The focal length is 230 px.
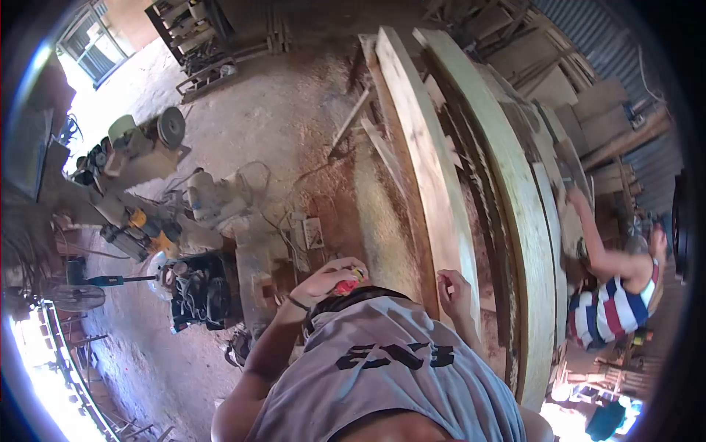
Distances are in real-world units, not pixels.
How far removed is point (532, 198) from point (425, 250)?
529 mm

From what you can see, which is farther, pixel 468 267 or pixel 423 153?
pixel 423 153

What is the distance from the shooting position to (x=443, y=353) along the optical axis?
247 mm

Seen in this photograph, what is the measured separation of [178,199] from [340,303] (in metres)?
0.69

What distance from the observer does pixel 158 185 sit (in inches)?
57.86

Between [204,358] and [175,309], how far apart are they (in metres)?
0.55

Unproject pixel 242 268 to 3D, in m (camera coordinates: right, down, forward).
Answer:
(-0.490, 0.194, 0.986)

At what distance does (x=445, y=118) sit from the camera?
904 mm

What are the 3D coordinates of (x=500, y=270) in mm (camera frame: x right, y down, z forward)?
(648, 180, 765)

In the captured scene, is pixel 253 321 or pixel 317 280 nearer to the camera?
pixel 317 280

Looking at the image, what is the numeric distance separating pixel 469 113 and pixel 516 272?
2.220 ft

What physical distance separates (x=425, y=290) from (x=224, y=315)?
1056mm

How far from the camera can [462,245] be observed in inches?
24.69

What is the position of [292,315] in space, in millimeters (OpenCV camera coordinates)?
(-107, 178, 424)

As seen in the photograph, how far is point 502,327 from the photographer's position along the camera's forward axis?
2.443 feet

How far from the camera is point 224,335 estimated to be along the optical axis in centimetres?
134.3

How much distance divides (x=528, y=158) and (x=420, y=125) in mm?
681

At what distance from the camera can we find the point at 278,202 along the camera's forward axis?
153.1 centimetres

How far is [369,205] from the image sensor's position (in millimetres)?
1512

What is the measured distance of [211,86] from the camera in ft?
5.19

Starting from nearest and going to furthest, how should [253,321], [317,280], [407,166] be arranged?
[317,280] < [407,166] < [253,321]

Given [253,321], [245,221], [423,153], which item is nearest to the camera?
[423,153]

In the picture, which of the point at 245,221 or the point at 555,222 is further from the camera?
the point at 245,221
